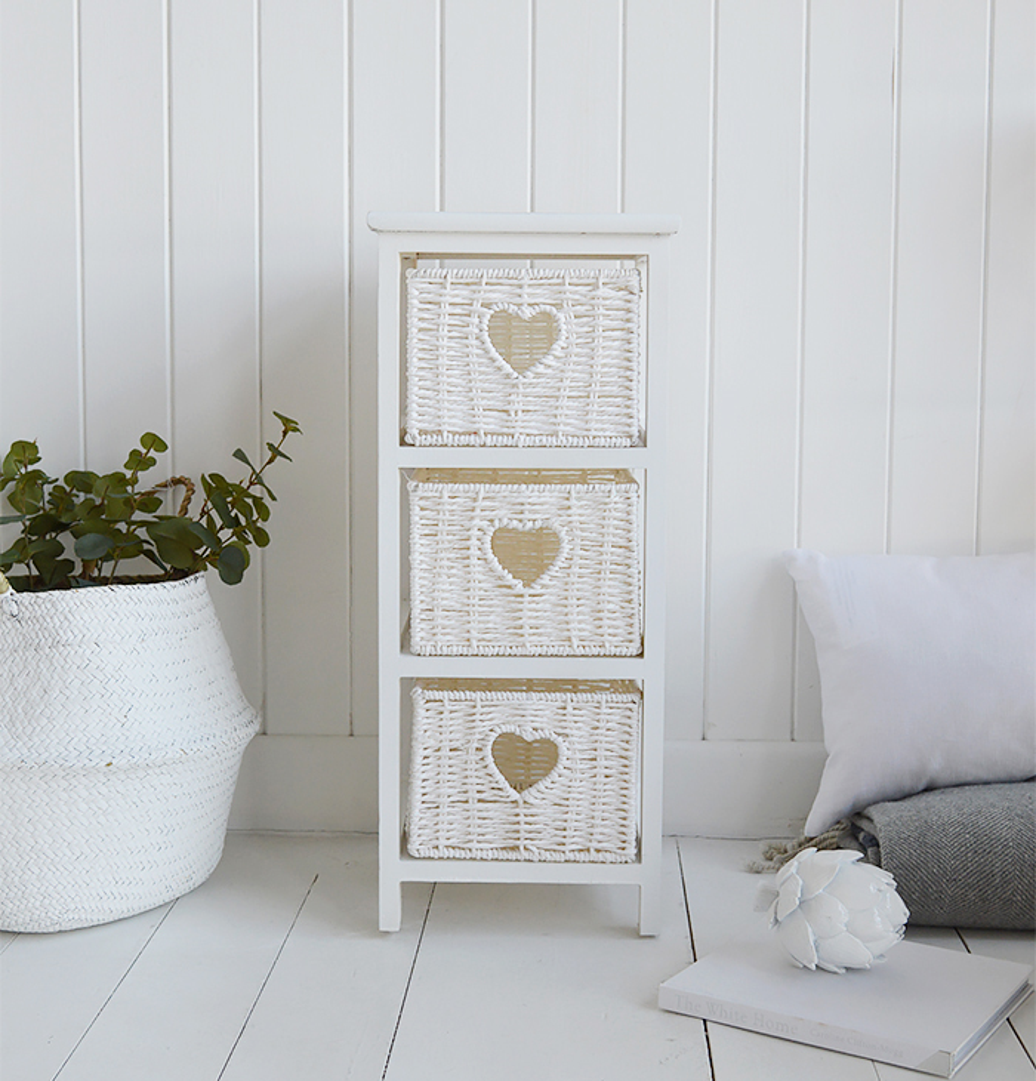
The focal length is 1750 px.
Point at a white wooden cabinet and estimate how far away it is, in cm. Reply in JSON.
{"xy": [392, 527], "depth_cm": 152.7}
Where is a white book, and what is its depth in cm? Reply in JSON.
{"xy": [857, 1003], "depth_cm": 137.5}
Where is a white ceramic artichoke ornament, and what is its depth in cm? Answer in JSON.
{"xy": [836, 911], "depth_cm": 139.8}
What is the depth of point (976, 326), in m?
1.751
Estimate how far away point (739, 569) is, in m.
1.786
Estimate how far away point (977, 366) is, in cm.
175.5
